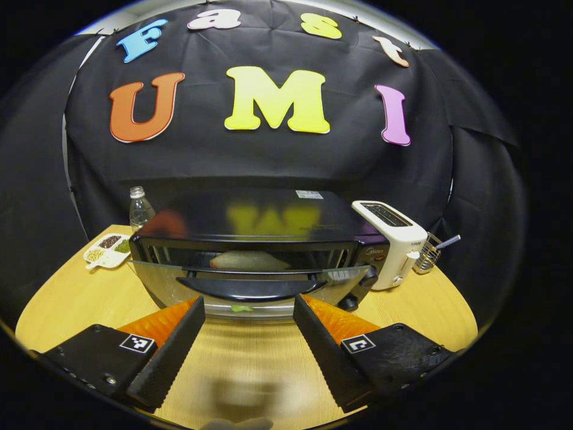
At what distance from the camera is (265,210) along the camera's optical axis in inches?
10.81

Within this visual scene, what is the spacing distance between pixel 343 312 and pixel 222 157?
558 millimetres

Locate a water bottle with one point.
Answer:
[139,209]

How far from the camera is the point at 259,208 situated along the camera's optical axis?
28.1 cm

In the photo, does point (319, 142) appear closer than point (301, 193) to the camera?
No

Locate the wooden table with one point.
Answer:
[70, 304]

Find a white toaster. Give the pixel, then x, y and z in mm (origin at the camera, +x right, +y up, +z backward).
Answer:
(395, 240), at (203, -50, -307)

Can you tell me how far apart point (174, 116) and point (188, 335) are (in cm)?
66.0

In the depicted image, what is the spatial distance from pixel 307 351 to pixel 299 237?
221 millimetres

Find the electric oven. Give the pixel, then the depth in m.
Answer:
(255, 239), 0.197 m

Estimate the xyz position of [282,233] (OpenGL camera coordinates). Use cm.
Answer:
(-0.4, -2.4, -21.3)

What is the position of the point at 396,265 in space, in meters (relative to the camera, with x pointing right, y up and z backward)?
(0.227, -0.110, -0.326)

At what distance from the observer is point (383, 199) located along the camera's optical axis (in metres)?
0.692

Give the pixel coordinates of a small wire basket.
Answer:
(429, 254)

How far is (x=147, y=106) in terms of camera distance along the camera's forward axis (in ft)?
1.376

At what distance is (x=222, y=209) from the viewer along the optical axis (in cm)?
27.0

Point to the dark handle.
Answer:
[250,288]

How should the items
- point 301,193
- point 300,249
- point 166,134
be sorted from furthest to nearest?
1. point 166,134
2. point 301,193
3. point 300,249

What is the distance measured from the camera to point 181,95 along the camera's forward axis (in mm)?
443

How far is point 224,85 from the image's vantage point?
1.535 feet

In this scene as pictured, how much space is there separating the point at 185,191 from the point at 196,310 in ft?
1.729

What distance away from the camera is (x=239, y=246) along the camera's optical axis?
192 mm

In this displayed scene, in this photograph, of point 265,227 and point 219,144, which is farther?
point 219,144
